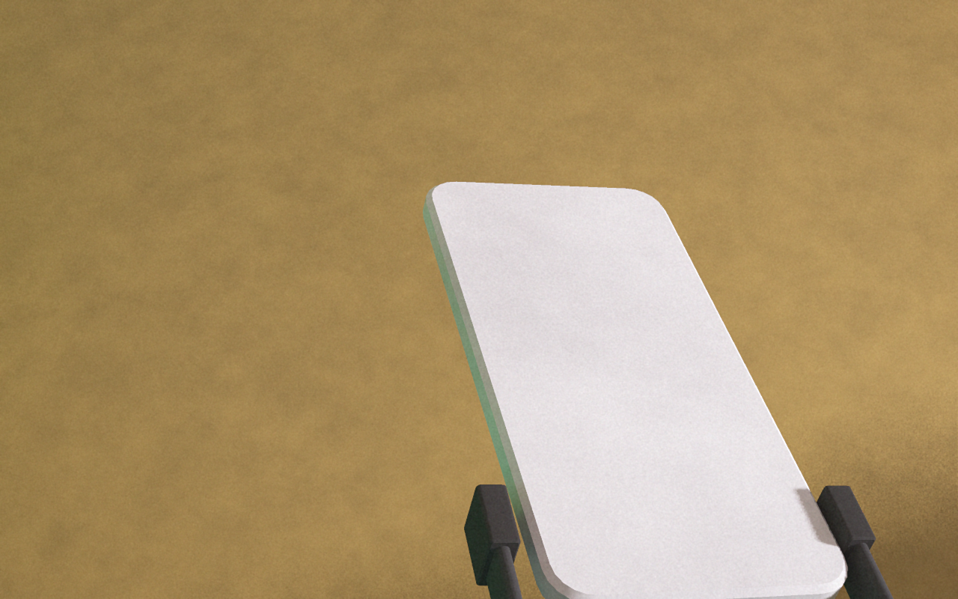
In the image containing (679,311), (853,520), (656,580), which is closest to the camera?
(656,580)

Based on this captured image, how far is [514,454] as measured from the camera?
0.328 m

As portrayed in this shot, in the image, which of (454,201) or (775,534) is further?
(454,201)

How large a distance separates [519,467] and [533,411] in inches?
0.78

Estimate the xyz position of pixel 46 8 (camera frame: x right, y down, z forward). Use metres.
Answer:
(-0.625, -0.420, 2.062)

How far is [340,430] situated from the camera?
1.609 metres

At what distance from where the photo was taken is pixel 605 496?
323mm

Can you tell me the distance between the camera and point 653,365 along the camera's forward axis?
36.3cm

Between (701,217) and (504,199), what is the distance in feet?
4.645

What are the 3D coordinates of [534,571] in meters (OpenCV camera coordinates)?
(0.012, 0.059, 0.309)

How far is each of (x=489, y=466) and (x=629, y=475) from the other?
1.254 m

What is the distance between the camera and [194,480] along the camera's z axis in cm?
157.2

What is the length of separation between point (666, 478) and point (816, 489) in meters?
1.272

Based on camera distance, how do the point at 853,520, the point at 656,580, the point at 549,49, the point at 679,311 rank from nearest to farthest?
the point at 656,580
the point at 853,520
the point at 679,311
the point at 549,49

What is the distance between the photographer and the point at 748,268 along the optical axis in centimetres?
174.2

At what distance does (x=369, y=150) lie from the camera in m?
1.876

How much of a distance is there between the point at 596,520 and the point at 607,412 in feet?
0.119

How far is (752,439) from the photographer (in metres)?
0.349

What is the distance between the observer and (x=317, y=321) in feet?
5.590

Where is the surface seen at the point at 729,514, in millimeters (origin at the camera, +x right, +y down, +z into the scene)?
(57, 49, 327)
